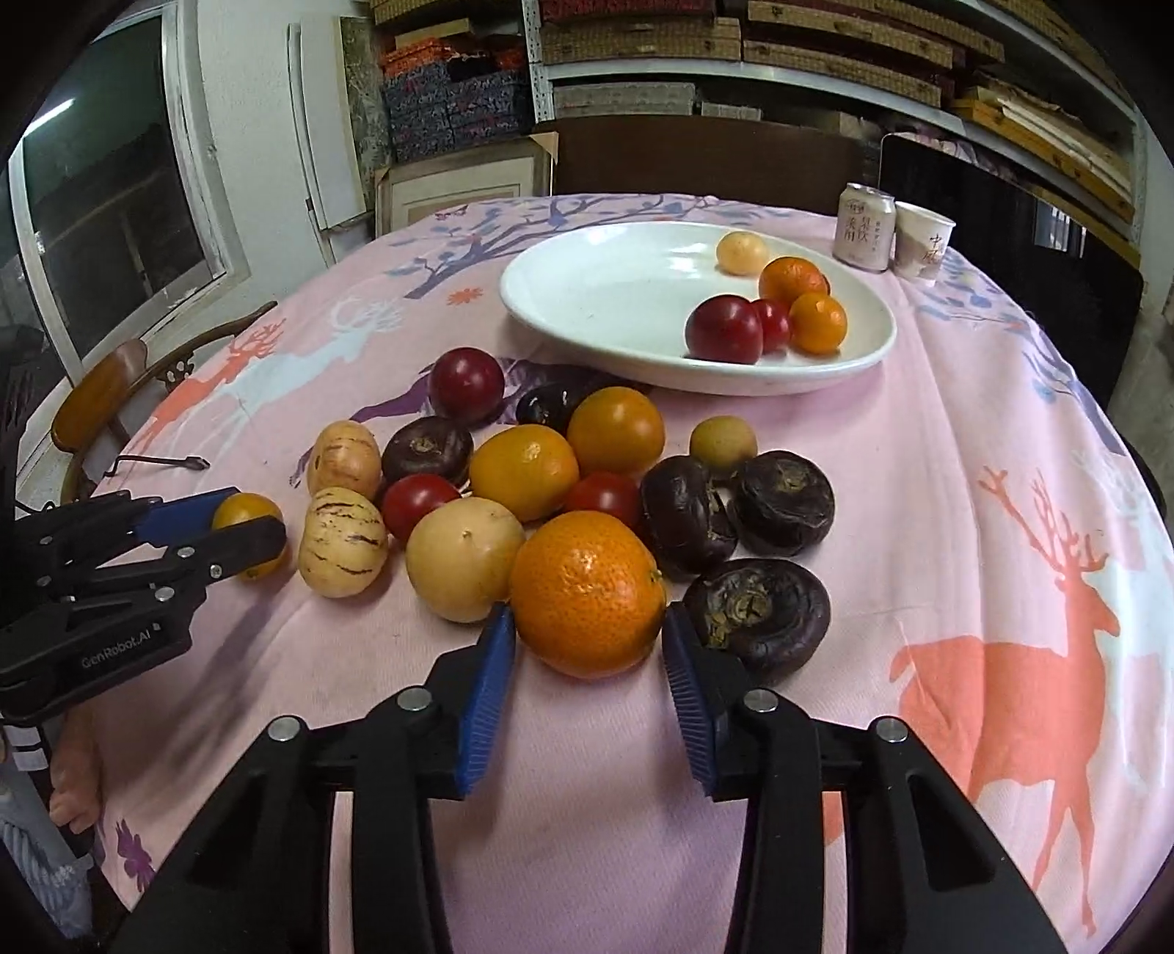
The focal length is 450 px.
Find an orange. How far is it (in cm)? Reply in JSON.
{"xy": [585, 581], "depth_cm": 11.0}
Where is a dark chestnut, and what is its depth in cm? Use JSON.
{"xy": [764, 610], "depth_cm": 12.3}
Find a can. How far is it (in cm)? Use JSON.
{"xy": [866, 223], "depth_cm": 32.8}
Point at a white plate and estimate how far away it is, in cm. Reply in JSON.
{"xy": [617, 293], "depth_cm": 29.8}
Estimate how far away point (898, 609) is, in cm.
13.1
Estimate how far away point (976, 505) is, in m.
0.15
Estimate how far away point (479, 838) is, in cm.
9.6
